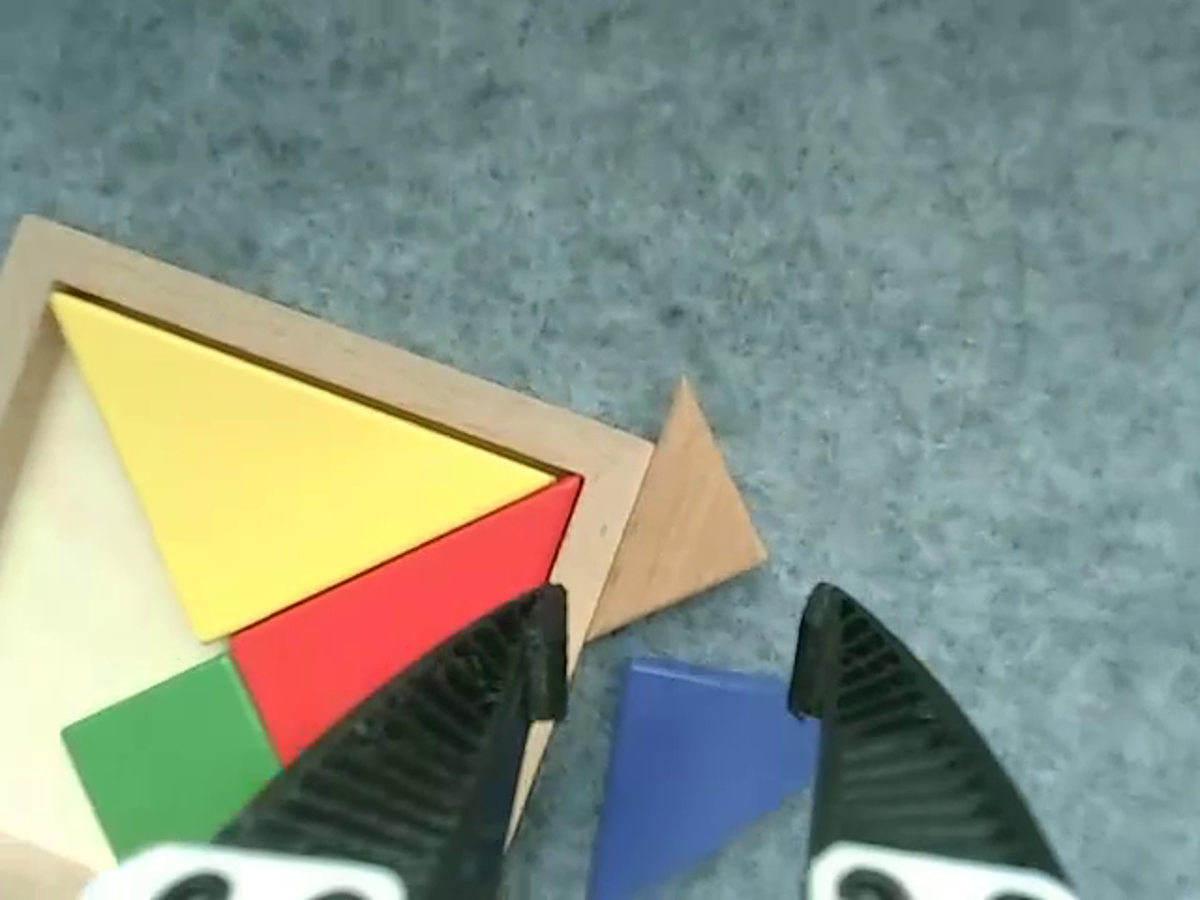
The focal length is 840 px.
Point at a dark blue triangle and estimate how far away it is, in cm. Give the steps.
Location: (694, 769)
Edges: (609, 774), (779, 805)
Size in the image = √((779 − 609)² + (805 − 774)²) = 173 px
Actual size ≈ 2.9 cm
Depth = focal length × actual size / size in the image = 840 × 2.9 / 173 = 14.1 cm
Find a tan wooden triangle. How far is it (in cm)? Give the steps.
Location: (675, 516)
Edges: (635, 508), (765, 556)
Size in the image = √((765 − 635)² + (556 − 508)²) = 139 px
Actual size ≈ 2.4 cm
Depth = focal length × actual size / size in the image = 840 × 2.4 / 139 = 14.5 cm
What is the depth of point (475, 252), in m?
0.16
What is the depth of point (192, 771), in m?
0.15
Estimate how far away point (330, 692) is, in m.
0.15
